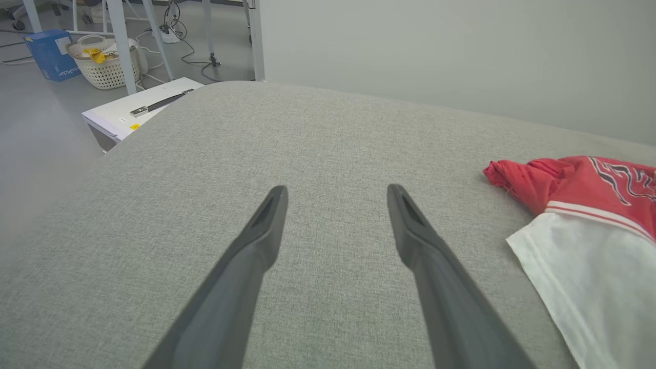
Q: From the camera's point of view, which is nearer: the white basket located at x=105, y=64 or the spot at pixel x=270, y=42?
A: The nearer one is the spot at pixel x=270, y=42.
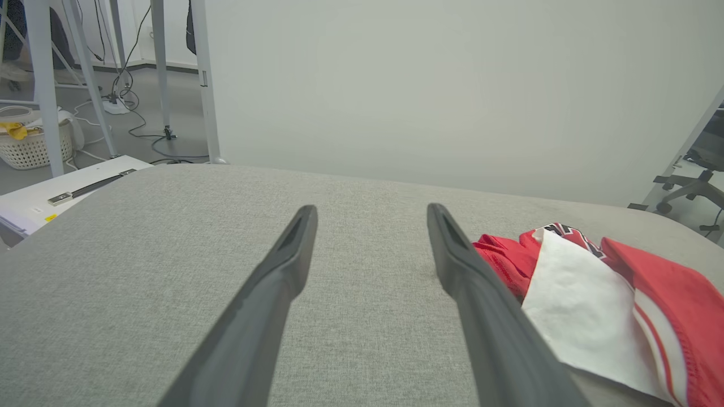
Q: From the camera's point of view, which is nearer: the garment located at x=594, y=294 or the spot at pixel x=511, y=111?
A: The nearer one is the garment located at x=594, y=294.
